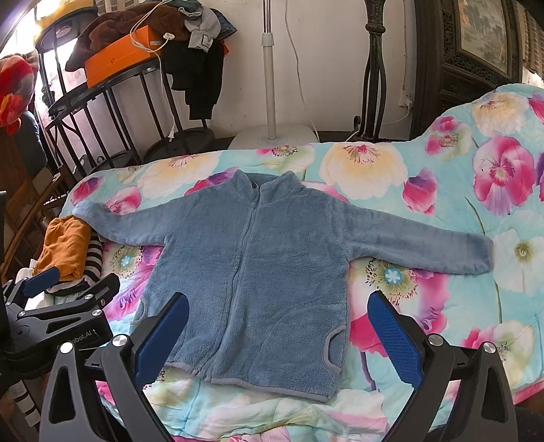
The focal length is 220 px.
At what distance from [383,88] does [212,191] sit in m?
0.58

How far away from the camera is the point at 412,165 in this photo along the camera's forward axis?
50.9 centimetres

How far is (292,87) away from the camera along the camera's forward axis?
2.742 feet

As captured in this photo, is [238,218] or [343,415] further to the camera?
[238,218]

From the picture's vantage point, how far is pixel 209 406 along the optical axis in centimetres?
20.0

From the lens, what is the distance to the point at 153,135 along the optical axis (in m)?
1.01

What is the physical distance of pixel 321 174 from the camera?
1.726ft

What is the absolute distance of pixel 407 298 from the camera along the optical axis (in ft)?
0.97

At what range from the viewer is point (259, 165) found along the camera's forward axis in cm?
57.0

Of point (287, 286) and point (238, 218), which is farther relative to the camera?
point (238, 218)

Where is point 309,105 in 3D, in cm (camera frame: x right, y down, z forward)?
(16.1, -51.8, 88.6)

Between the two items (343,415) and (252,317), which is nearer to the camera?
(343,415)

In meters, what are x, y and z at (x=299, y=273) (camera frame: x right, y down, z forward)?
(0.044, 0.084, 0.349)

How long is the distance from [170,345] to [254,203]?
40.6cm

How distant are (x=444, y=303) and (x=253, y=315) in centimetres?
31.5

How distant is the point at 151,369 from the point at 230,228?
376 millimetres

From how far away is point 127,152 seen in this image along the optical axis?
95.9 centimetres
